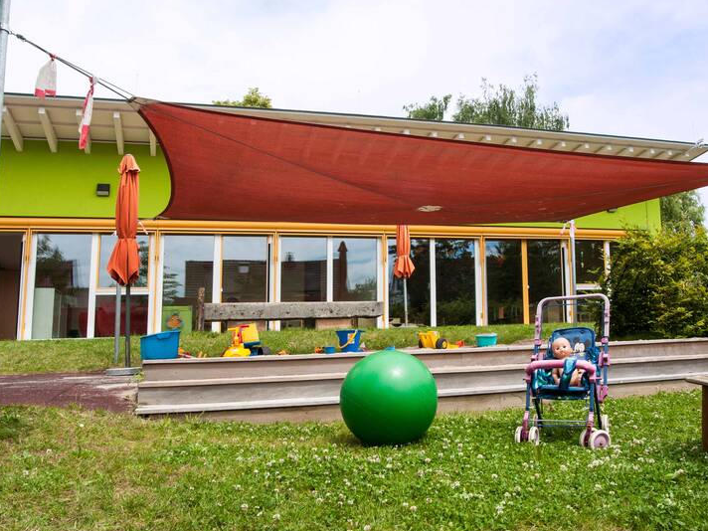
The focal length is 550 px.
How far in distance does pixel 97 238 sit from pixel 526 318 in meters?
9.06

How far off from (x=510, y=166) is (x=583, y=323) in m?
6.24

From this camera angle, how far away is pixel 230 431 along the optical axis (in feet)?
13.3

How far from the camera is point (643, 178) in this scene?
17.9 ft

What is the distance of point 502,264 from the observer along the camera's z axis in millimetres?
12407

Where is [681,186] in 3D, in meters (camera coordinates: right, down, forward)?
(3.55, -0.86, 5.91)

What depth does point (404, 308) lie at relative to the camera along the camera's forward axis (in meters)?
11.7

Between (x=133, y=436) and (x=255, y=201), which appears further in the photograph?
(x=255, y=201)

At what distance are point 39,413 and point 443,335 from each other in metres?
5.94

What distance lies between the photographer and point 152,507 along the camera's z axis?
2453 mm

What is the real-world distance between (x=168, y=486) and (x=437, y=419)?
7.63 feet

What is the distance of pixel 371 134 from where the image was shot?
14.4 feet

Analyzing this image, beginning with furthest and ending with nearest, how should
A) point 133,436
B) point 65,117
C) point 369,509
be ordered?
point 65,117
point 133,436
point 369,509

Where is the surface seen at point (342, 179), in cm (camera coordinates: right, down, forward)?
(-11, -86, 547)

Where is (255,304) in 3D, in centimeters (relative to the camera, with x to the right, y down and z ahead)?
(-129, 51, 722)

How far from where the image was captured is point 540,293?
1252 centimetres

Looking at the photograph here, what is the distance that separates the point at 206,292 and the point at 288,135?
22.3 ft

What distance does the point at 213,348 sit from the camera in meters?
6.94

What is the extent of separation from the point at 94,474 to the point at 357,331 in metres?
3.97

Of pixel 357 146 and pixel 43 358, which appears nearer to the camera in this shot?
pixel 357 146

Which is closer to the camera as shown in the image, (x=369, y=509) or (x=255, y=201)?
(x=369, y=509)

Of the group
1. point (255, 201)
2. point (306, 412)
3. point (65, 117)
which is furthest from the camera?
point (65, 117)

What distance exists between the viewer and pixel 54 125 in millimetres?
10381
